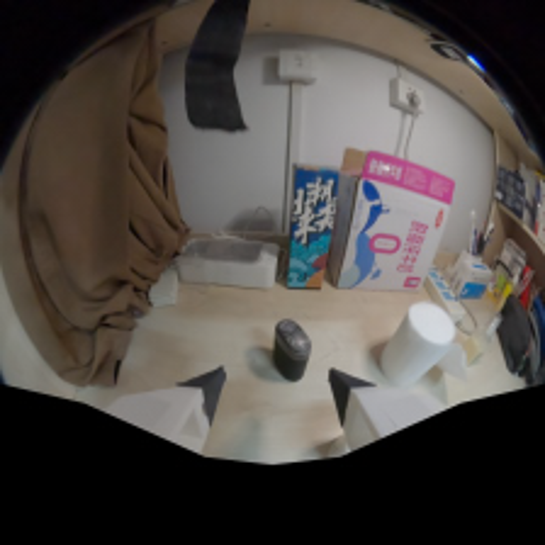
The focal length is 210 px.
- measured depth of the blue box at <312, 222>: 34.0 centimetres
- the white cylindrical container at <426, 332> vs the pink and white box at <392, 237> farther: the pink and white box
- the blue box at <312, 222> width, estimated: 6.6 centimetres
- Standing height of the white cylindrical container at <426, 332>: 10.4 centimetres
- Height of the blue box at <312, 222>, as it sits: 22.8 centimetres
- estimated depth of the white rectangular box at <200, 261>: 39.2 centimetres
